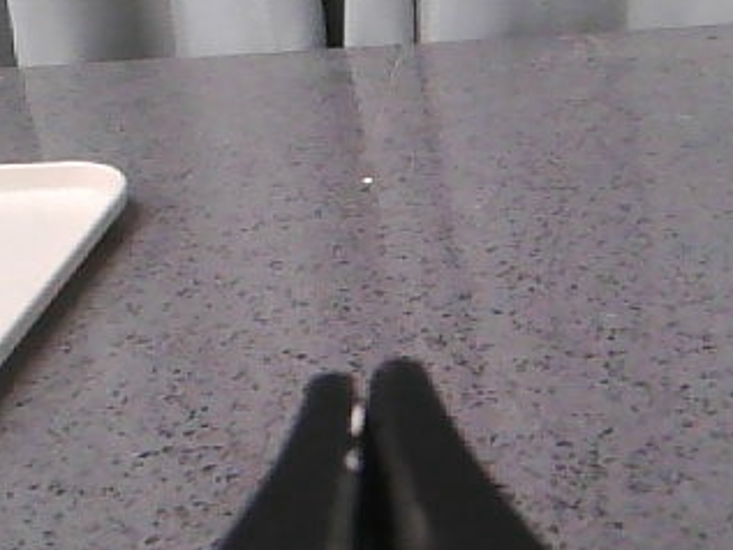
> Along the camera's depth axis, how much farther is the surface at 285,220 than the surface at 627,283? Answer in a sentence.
Subtracting the depth of the surface at 627,283 from that of the surface at 285,220 gives 6.9 centimeters.
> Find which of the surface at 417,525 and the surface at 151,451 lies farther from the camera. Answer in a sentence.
From the camera's viewpoint, the farther of the surface at 417,525 and the surface at 151,451 is the surface at 151,451.
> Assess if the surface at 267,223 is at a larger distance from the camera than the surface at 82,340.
yes
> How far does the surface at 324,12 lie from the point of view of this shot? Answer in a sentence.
The distance between the lens and the surface at 324,12 is 65.3 centimeters.
